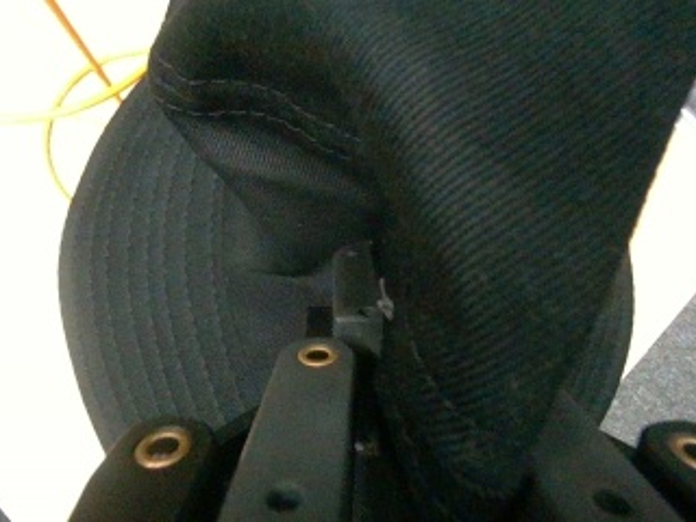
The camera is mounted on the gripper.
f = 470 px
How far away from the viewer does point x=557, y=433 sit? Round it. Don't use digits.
Six centimetres.
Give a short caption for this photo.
Robot gripper at a dark hat
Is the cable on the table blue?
No, the cable is yellow.
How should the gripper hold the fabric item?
Pinch a fold of the cloth firmly between the fingers, since it is soft and can bend or slip.
